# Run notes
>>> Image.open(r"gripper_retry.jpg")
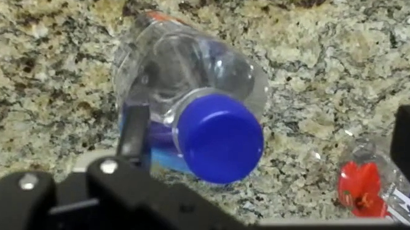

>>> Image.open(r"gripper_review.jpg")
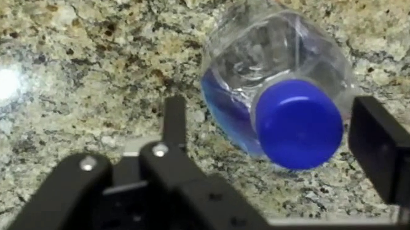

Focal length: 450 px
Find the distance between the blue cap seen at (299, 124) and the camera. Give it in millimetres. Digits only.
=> 157
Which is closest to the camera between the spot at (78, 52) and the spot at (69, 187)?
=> spot at (69, 187)
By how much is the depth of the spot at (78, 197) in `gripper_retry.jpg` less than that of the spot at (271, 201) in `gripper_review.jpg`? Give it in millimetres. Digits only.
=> 257
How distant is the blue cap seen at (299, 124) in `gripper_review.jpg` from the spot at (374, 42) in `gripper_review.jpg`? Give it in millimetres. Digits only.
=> 200
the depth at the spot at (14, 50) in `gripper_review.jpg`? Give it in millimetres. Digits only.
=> 333
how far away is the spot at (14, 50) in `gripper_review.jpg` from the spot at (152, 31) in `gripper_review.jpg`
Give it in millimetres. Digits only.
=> 106
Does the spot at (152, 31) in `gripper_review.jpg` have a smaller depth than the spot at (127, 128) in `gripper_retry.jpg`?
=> nope
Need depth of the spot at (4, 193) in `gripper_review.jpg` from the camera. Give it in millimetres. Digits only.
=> 373
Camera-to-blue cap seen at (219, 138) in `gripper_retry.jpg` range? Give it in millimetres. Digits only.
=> 162
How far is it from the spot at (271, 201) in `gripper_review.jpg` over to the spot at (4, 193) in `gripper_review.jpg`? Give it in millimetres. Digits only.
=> 219
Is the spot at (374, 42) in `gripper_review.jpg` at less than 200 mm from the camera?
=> nope
